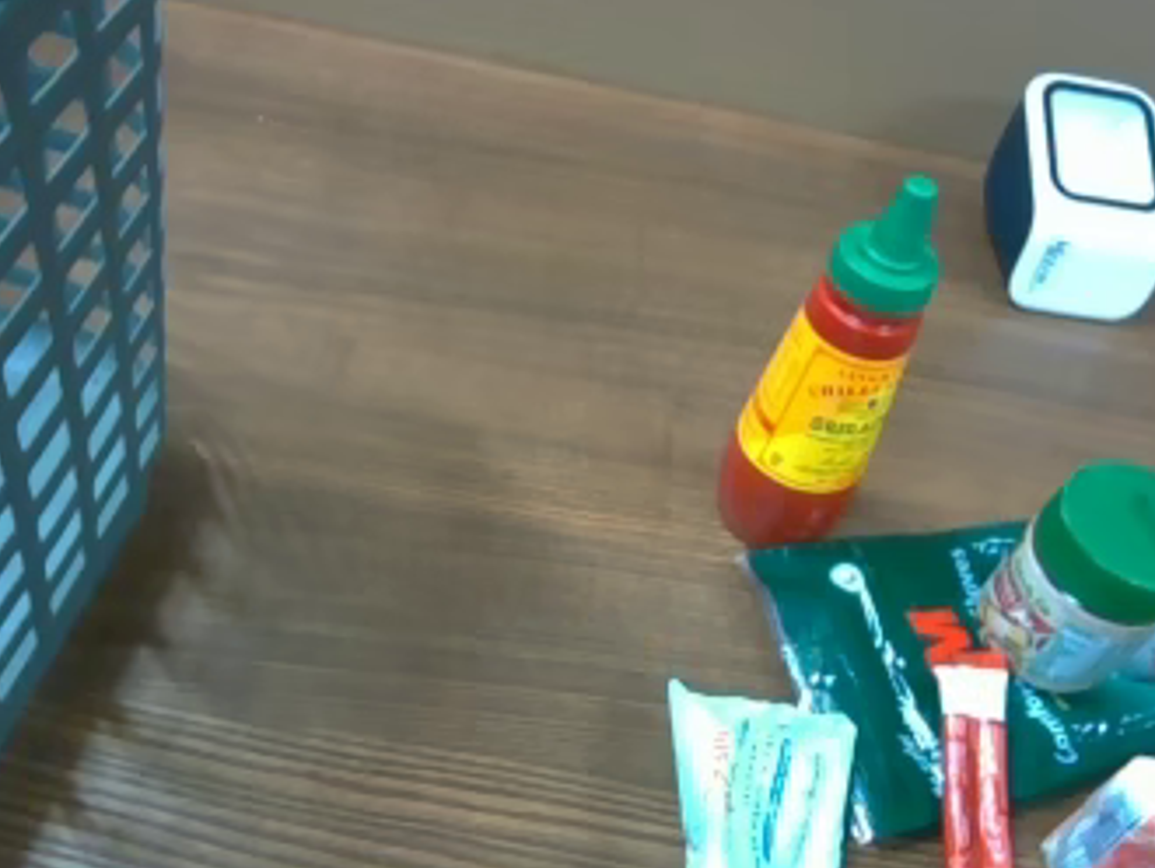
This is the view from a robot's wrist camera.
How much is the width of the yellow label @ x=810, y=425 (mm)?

Looks like 54 mm.

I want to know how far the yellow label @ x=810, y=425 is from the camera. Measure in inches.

Close to 18.4 in.

